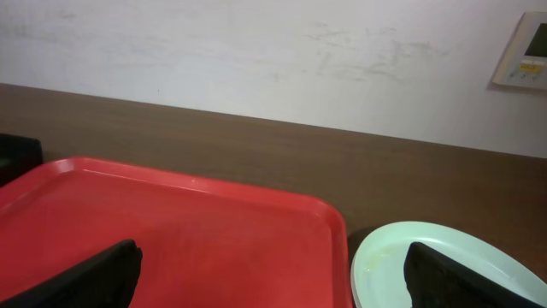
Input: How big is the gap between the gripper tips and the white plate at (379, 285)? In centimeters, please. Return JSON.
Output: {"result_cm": 22.6}
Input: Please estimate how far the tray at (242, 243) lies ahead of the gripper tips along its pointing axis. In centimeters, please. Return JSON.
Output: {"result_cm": 16.9}
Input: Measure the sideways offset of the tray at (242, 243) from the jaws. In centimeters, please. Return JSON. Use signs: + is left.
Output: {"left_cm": 3.3}
